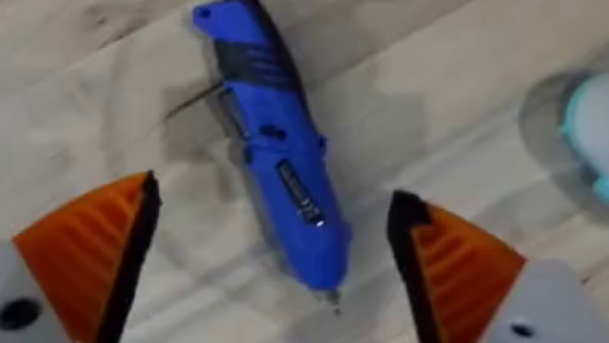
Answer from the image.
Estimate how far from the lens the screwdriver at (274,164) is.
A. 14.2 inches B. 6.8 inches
A. 14.2 inches
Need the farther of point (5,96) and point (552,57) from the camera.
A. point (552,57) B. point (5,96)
A. point (552,57)
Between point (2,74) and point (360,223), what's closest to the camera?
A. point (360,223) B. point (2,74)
B. point (2,74)
